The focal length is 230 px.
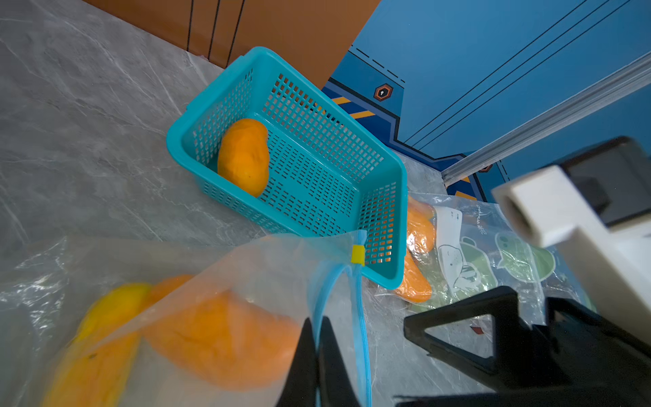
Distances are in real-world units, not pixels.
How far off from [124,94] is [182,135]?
18.0 centimetres

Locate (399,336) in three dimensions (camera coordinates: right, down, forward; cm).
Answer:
(15.2, 24.1, 42.6)

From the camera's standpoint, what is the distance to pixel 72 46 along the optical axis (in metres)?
0.321

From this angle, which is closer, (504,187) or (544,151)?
(504,187)

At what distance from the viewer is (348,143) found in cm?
46.1

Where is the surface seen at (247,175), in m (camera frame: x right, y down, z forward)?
(-0.095, -0.030, 0.305)

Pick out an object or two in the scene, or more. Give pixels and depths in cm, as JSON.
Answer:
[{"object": "basket", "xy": [387, 155], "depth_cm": 46.1}]

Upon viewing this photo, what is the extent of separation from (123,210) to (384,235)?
1.236 ft

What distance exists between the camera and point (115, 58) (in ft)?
1.137

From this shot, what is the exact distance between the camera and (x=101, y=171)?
281 millimetres

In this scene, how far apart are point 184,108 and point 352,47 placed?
33.3 cm

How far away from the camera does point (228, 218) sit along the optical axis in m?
0.342

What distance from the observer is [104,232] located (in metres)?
0.261

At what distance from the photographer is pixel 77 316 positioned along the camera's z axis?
22.4 cm

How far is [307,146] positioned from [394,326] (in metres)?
0.371

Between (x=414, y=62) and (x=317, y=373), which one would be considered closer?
(x=317, y=373)

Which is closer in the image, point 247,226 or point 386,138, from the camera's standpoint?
point 247,226

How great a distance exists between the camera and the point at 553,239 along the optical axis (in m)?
0.100
